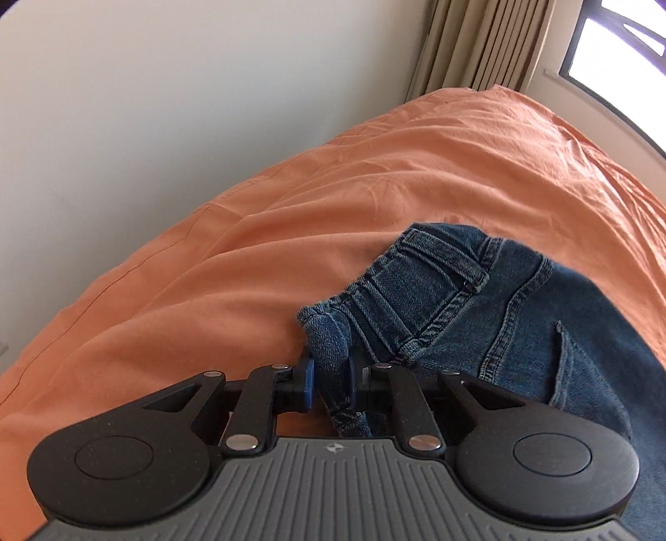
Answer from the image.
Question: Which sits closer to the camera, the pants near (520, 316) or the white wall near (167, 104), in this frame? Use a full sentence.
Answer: Of the pants near (520, 316) and the white wall near (167, 104), the camera is closer to the pants.

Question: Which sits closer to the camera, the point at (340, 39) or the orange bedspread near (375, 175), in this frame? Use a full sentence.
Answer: Of the point at (340, 39) and the orange bedspread near (375, 175), the camera is closer to the orange bedspread near (375, 175).

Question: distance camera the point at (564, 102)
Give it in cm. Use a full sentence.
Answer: The point at (564, 102) is at a depth of 99.7 cm.

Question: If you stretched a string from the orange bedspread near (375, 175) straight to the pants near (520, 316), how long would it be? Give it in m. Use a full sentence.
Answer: The vector from the orange bedspread near (375, 175) to the pants near (520, 316) has a length of 0.163 m.

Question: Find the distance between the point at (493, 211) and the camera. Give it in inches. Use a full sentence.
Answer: The point at (493, 211) lies at roughly 10.4 in from the camera.

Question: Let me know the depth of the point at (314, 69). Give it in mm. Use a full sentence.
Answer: Looking through the camera, the point at (314, 69) is about 762 mm away.

